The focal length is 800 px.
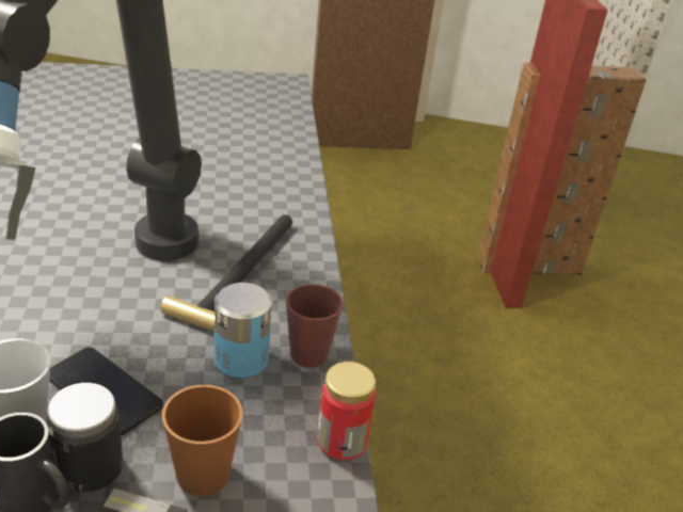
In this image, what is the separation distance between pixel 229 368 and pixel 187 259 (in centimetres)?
27.9

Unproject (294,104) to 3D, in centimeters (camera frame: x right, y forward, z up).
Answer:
(-10.6, 178.8, 34.0)

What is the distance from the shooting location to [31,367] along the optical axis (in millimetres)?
973

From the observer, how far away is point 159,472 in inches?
36.57

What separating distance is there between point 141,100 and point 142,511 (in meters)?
0.558

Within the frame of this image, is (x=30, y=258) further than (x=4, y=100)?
Yes

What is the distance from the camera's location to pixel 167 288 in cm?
120.8

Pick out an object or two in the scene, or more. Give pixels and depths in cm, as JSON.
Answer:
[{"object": "phone", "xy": [112, 378], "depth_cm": 103.3}, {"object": "cup", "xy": [311, 331], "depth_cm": 104.8}]

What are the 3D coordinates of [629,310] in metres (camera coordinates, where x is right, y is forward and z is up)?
(0.940, 2.648, -0.180)

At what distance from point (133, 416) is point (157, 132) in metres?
0.408

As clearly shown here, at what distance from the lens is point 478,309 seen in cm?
257.5

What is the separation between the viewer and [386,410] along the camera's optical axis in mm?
2173

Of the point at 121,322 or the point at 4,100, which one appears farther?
the point at 121,322

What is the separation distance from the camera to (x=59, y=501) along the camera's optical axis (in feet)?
2.737

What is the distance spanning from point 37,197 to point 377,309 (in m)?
1.340

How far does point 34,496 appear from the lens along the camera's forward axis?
842 mm

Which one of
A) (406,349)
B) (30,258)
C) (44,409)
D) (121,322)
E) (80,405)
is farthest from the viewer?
(406,349)

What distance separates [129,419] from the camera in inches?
38.51
